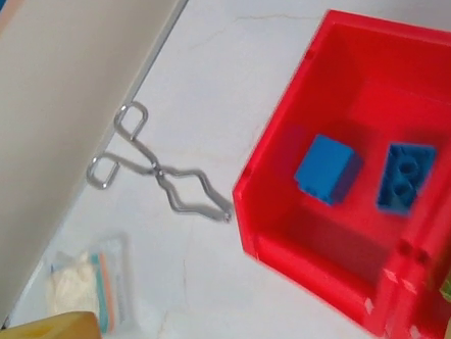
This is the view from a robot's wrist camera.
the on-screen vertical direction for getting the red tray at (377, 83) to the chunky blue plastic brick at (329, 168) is down
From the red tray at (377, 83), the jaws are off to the left as seen in the photo.
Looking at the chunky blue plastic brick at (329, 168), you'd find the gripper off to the left in this shot.
